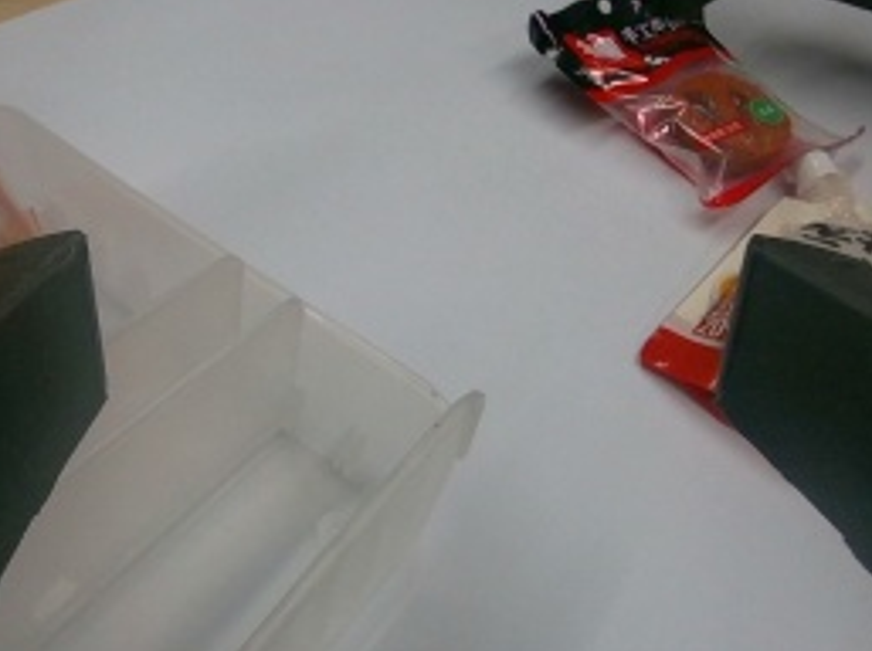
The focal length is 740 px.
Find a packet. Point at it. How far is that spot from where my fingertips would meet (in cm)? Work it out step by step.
Where the fingertips would meet: at (395, 259), depth ~ 10.8 cm
Packet: at (649, 62), depth ~ 39.4 cm
Ahead = object depth - fingertip depth = 39.4 - 10.8 = 28.6 cm
Right of the fingertips ~ 14.9 cm
Down from the fingertips ~ -11.8 cm
Total distance = sqrt(ahead**2 + right**2 + down**2) = sqrt(28.6**2 + 14.9**2 + (-11.8)**2) = 34.3 cm
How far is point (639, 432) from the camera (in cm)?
25.3
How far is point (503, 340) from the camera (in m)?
0.278
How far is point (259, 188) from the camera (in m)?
0.331
